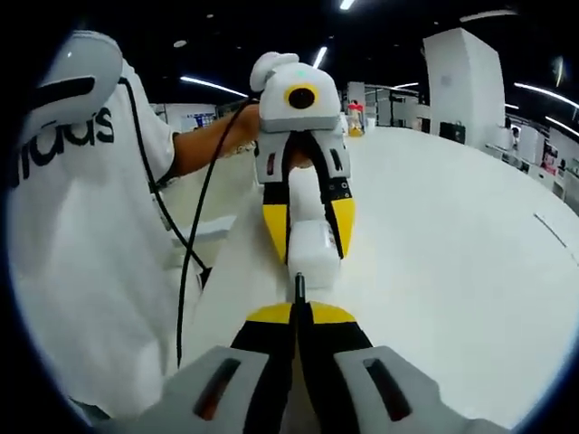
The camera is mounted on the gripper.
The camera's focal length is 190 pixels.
How far does the camera sit from the surface at (x=460, y=224)?
[1] 18 centimetres
[2] 9 centimetres
[3] 38 centimetres

[1] 18 centimetres

Depth reading at the surface at (x=385, y=222)?
[1] 213 centimetres
[2] 99 centimetres
[3] 46 centimetres
[4] 21 centimetres

[4] 21 centimetres

Which is nearer in depth, the surface at (x=369, y=338) or the surface at (x=381, y=170)?
[1] the surface at (x=369, y=338)
[2] the surface at (x=381, y=170)

[1] the surface at (x=369, y=338)

Which of these two is further from the camera: the surface at (x=365, y=155), the surface at (x=168, y=257)?
[1] the surface at (x=365, y=155)
[2] the surface at (x=168, y=257)

[1] the surface at (x=365, y=155)

the depth at the surface at (x=421, y=309)?
[1] 11 centimetres
[2] 8 centimetres

[1] 11 centimetres

Using depth, how far is the surface at (x=369, y=338) from the surface at (x=381, y=170)?
[1] 73 centimetres
[2] 36 centimetres

[2] 36 centimetres

